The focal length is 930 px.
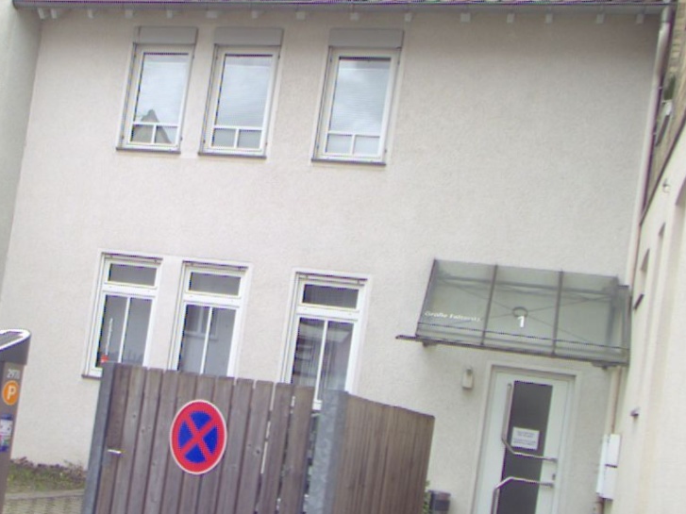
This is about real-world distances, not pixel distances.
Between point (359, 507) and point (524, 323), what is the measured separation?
6.14 m

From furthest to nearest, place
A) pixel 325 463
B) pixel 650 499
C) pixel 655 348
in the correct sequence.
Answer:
pixel 655 348, pixel 650 499, pixel 325 463

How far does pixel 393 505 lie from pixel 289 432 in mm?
1939

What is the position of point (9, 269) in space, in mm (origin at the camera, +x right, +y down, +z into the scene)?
(-4928, 132, 13325)

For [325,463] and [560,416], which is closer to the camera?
[325,463]

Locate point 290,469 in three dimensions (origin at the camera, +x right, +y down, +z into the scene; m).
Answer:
(-0.28, 1.09, 4.95)

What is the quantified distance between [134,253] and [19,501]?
169 inches

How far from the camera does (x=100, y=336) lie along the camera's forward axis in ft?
42.8

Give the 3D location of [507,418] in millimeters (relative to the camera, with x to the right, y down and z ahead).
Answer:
(1971, 1931, 11812)

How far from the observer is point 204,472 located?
5.24m

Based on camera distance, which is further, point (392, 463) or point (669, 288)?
point (669, 288)

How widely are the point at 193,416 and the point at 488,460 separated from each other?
718 centimetres

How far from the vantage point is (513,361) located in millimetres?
11975

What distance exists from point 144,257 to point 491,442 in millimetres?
5253

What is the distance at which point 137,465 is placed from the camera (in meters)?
5.53

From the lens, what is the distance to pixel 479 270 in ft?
40.2

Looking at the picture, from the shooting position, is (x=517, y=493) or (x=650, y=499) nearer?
(x=650, y=499)

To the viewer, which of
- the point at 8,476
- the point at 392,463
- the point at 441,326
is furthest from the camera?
the point at 441,326

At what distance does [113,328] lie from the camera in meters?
13.1

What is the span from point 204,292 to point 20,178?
3.28 metres

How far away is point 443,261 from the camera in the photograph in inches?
485

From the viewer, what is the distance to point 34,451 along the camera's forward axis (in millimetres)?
12745

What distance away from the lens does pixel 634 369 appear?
10.5 meters
